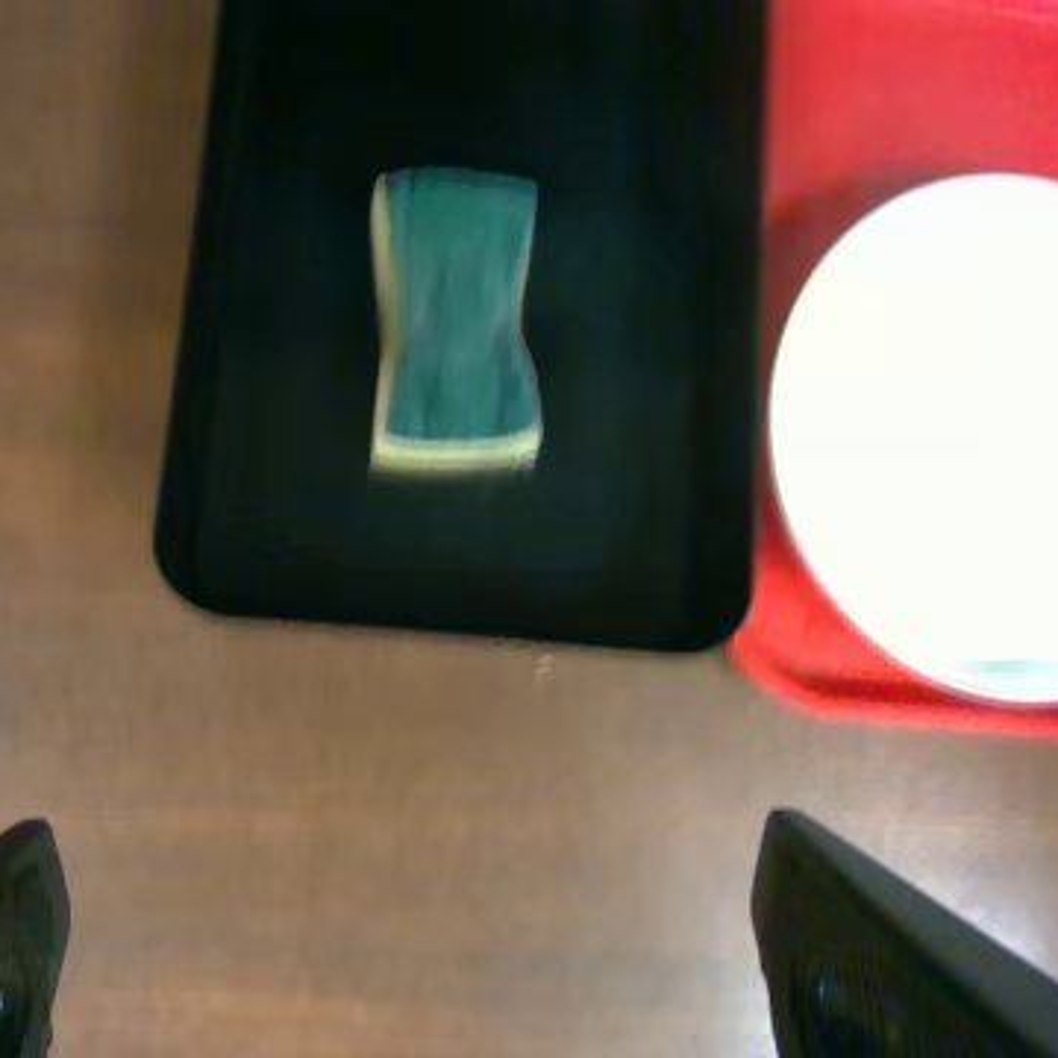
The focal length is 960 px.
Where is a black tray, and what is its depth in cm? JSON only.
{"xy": [574, 92], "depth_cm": 35.4}
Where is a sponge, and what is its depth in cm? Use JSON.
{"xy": [451, 221], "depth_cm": 31.1}
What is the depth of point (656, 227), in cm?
35.2
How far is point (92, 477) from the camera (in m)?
0.32
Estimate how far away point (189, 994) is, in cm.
30.5
